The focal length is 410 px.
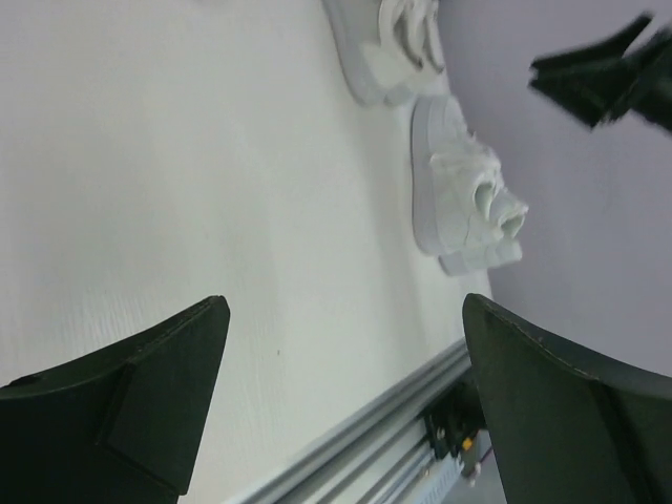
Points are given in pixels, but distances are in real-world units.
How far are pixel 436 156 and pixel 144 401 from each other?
563 mm

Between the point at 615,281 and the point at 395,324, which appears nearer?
the point at 395,324

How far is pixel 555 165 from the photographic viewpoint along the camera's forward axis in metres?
0.773

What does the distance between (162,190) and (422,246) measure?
39.0 centimetres

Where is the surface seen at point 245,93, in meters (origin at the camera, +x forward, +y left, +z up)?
(0.375, 0.089, 0.146)

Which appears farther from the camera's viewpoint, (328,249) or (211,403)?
(328,249)

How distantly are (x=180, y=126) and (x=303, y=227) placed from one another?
147 millimetres

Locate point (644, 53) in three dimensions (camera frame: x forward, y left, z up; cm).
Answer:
(36.8, -27.4, 18.1)

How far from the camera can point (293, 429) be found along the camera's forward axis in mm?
357

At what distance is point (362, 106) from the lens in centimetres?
53.6

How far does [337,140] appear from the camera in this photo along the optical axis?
1.570ft

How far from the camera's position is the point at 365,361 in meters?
0.454

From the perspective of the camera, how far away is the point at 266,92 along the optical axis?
39.7 cm

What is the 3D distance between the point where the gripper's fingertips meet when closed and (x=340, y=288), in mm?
292

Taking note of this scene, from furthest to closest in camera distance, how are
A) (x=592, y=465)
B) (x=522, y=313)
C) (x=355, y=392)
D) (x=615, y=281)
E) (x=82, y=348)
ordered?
1. (x=522, y=313)
2. (x=615, y=281)
3. (x=355, y=392)
4. (x=82, y=348)
5. (x=592, y=465)

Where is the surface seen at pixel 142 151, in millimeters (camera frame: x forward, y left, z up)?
(289, 141, 72)

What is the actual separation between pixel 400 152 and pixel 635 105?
28.2 centimetres

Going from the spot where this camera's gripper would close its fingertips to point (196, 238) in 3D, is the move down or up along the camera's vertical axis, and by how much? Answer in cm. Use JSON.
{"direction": "up", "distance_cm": 3.0}

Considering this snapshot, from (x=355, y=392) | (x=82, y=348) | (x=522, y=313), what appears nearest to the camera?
(x=82, y=348)

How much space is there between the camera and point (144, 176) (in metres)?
0.287

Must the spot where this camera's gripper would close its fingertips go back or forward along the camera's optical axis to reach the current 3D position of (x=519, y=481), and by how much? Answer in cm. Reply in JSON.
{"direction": "back", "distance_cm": 4.7}

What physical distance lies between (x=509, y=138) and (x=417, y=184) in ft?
1.093

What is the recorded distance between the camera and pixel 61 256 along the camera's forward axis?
0.239 m

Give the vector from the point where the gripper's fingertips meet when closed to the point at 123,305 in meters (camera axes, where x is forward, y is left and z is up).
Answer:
(0.113, 0.141, -0.015)

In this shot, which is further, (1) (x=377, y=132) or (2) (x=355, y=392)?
(1) (x=377, y=132)

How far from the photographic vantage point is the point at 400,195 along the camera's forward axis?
0.577m

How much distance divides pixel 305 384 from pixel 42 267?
230 millimetres
